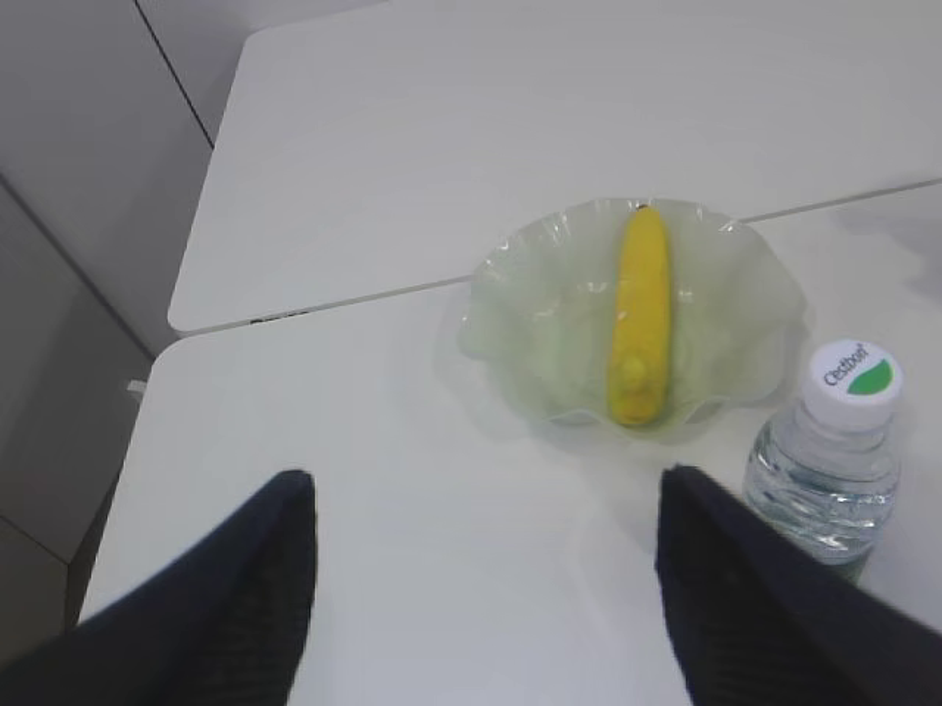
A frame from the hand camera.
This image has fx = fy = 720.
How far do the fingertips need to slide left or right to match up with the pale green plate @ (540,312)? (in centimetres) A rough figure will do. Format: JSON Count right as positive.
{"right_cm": 5}
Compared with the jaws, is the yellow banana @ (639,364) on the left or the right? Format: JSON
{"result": "right"}
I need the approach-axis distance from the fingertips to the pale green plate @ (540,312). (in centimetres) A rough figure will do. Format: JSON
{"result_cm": 41}
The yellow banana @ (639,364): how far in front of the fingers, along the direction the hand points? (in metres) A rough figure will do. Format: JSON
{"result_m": 0.26}
